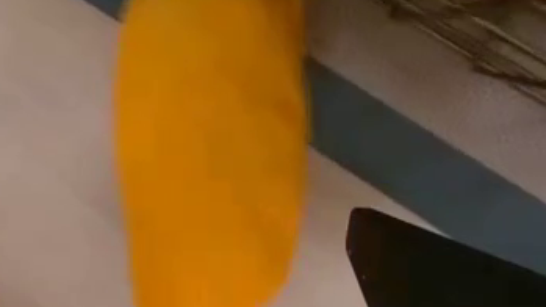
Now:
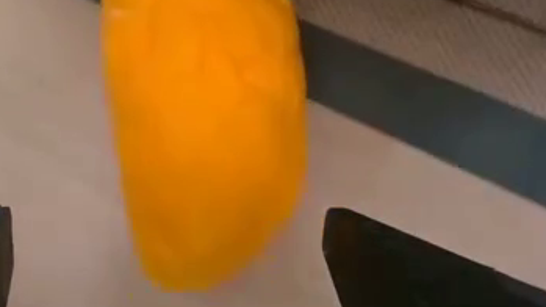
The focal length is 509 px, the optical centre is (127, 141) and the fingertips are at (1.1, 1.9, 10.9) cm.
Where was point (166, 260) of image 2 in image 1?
out of view
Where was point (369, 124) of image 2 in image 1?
[363, 178]
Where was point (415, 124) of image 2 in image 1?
[405, 182]
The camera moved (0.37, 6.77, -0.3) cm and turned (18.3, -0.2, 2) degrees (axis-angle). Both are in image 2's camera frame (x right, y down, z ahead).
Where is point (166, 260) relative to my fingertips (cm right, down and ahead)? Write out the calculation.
In image 1: out of view, so can't triangulate
Depth ~ 12.6 cm
Right of the camera = (x - centre x) * depth / focal length = (166 - 127) * 12.6 / 509 = 1.0 cm
Down from the camera = (y - centre y) * depth / focal length = (260 - 141) * 12.6 / 509 = 2.9 cm
Offset = (right, down, depth) - fingertips = (1.0, 2.9, 12.6) - (1.1, 1.9, 10.9) = (-0.1, 1.0, 1.7) cm
Between the fingers? maybe
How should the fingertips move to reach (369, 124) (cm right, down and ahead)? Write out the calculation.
In image 1: (363, 178)
Lens distortion: small
With the camera's turn undone = (363, 178) rotated by (-18.3, 0.2, -2) degrees = (388, 342)
Disparity in y = 342 - 124 = 218 px
Pixels from centre = 342 - 141 = 201 px
Depth = (focal length * move down - pixels from centre * move ahead) / disparity = (509 * 6.77 - 201 * (-0.3)) / 218 = (3445.93 - (-60.3)) / 218 = 3506.23 / 218 = 16.1 cm
Right of the camera = (x - centre x) * depth / focal length = (369 - 127) * 16.1 / 509 = 7.7 cm
Down from the camera = (y - centre y) * depth / focal length = (124 - 141) * 16.1 / 509 = -0.5 cm
Offset = (right, down, depth) - fingertips = (7.7, -0.5, 16.1) - (1.1, 1.9, 10.9) = (6.6, -2.4, 5.2) cm
Between the fingers? no
